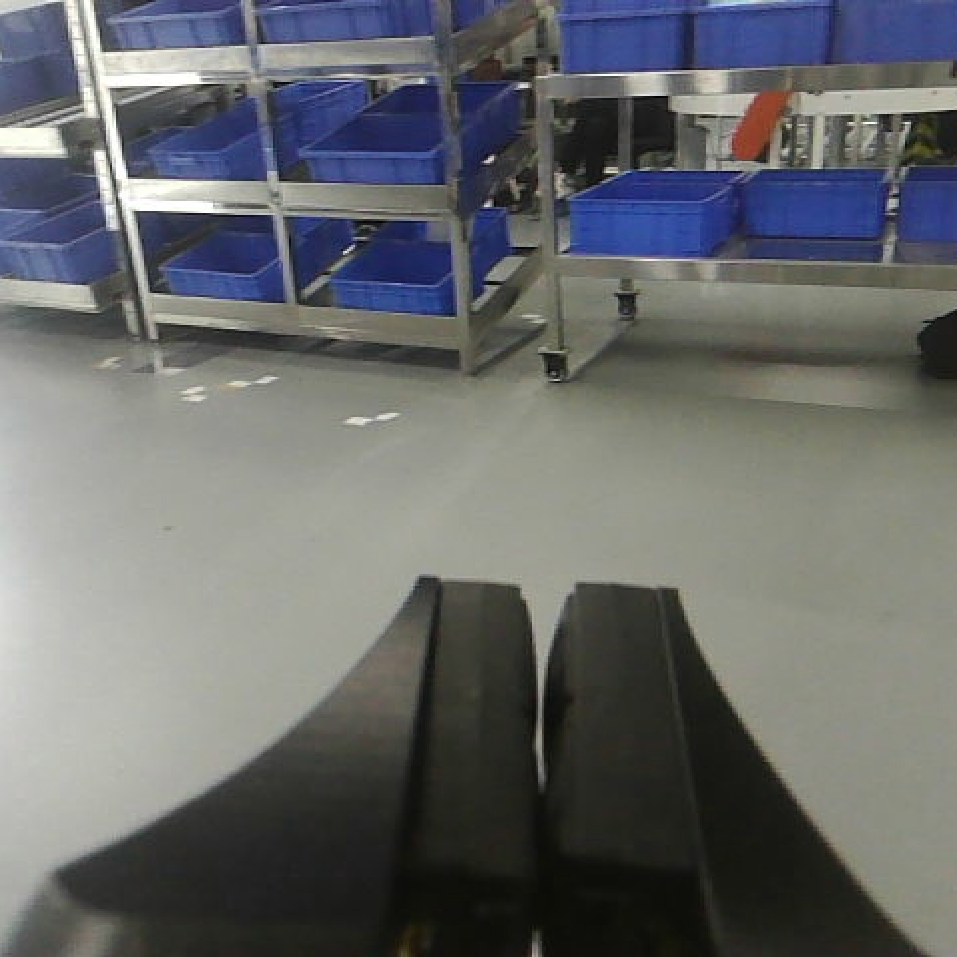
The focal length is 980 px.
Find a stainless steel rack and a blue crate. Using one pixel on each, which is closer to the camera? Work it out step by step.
Stainless steel rack: pixel (256, 64), depth ≈ 285.8 cm
Blue crate: pixel (952, 204), depth ≈ 259.0 cm
Depths: 259.0 < 285.8
Closer: blue crate
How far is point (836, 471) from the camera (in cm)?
219.8
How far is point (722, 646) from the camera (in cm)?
163.5
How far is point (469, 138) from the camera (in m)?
2.88
